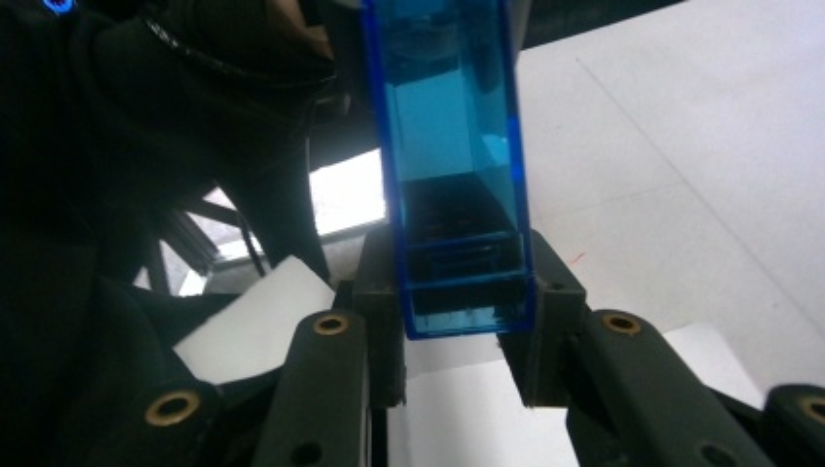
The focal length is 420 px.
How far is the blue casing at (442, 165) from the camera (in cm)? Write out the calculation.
Physical size ≈ 2.6 cm
Edge pixels: (383, 171), (522, 158)
Apparent size = √((522 - 383)² + (171 - 158)²) = 140 px
Depth = focal length × physical size / apparent size = 420 × 2.6 / 140 = 7.8 cm
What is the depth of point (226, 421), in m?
0.060
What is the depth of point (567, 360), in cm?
7.6
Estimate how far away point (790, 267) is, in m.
0.205
